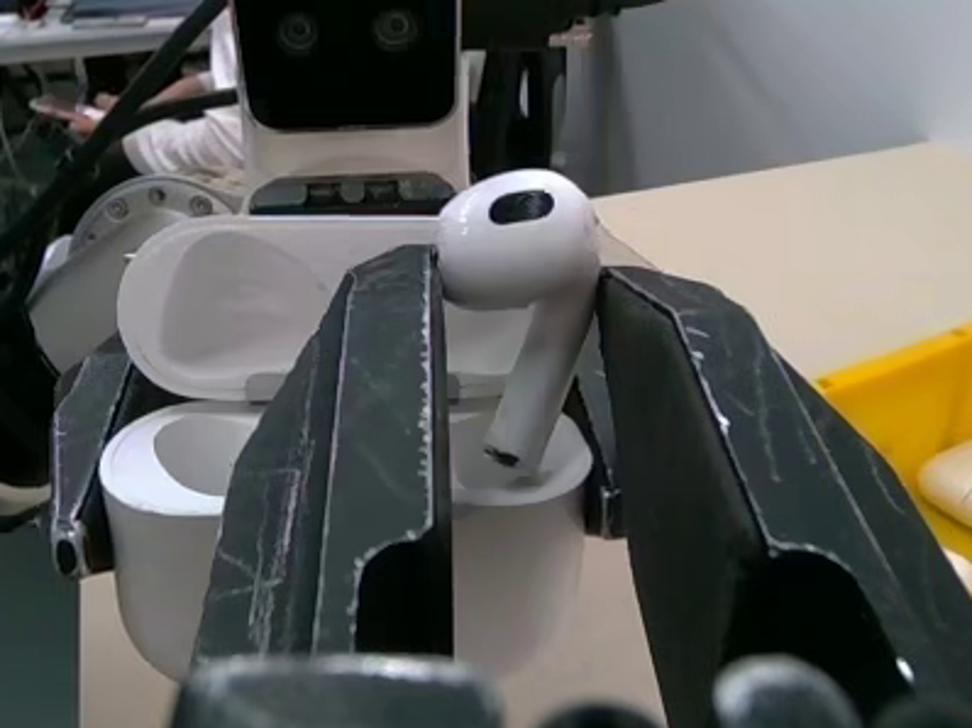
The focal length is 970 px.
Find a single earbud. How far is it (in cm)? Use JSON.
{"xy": [509, 287], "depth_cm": 9.6}
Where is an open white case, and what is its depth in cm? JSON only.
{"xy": [167, 541], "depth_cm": 10.5}
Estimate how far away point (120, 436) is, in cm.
12.0
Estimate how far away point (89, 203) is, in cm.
26.7
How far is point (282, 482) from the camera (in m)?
0.063
